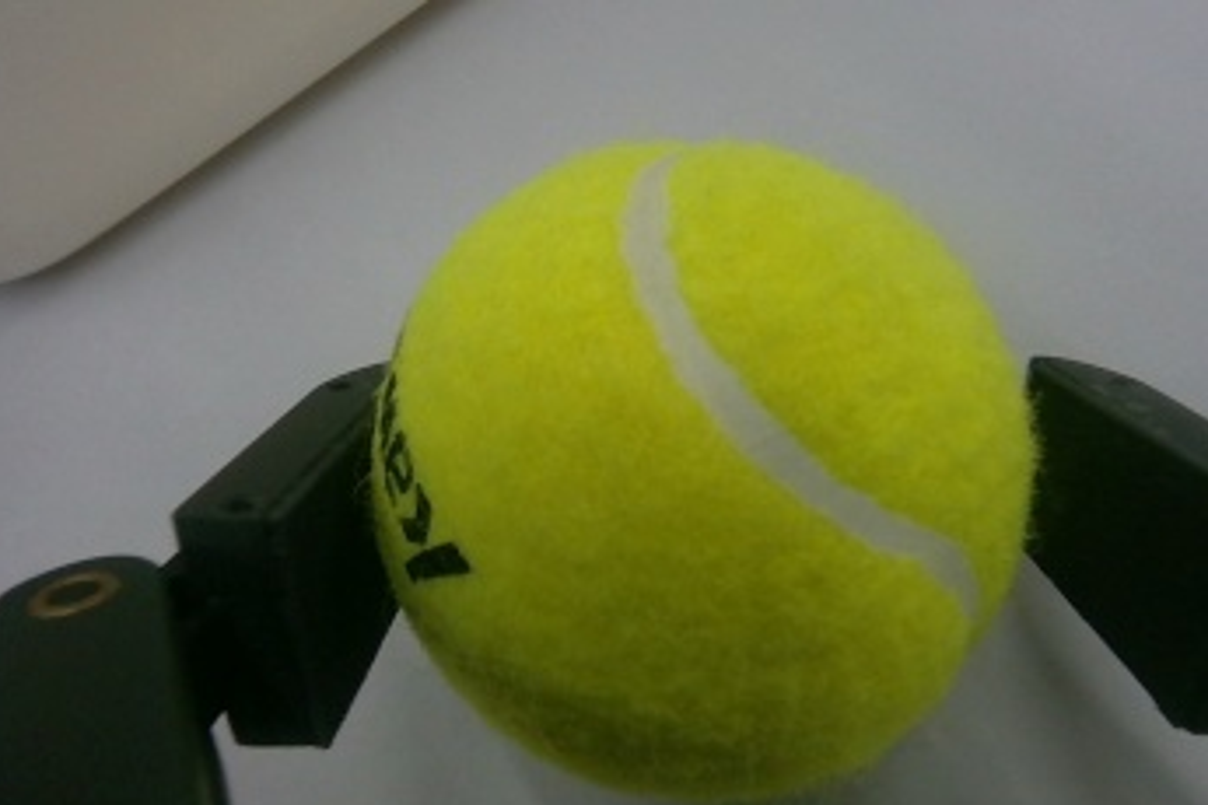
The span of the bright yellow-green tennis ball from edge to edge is 5.8 cm.
